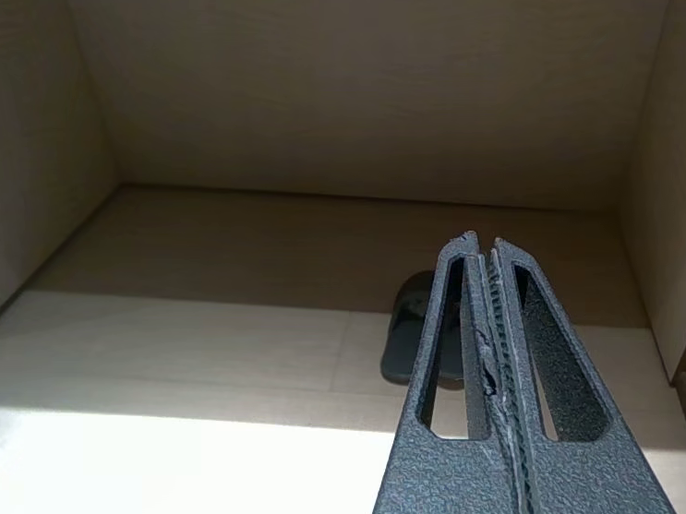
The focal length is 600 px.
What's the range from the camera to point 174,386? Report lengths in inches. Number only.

39.1

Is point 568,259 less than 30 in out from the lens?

no

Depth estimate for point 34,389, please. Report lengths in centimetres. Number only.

101.2

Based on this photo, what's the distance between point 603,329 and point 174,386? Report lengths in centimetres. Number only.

73.1

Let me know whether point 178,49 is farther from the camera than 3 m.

no

